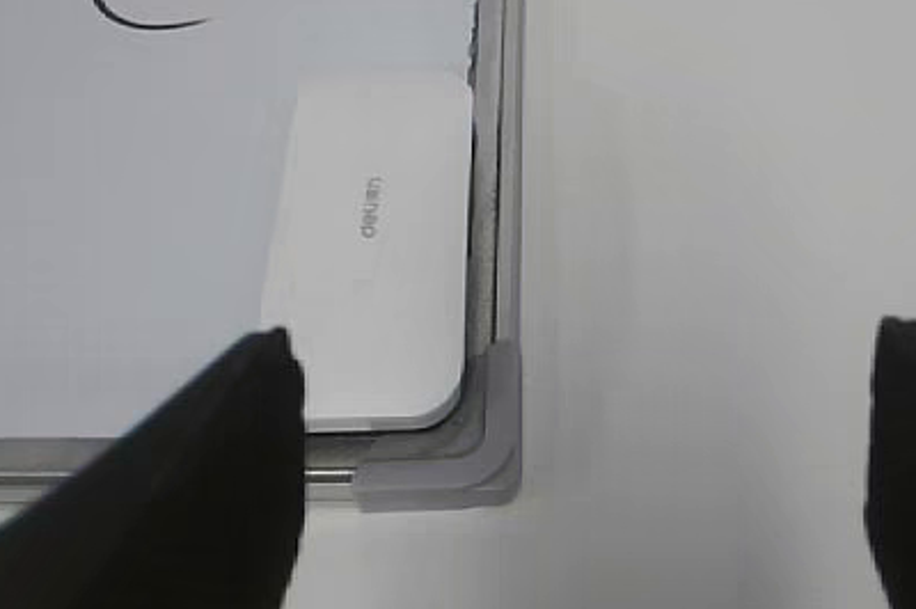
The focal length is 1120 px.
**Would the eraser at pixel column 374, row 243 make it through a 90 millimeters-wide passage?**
yep

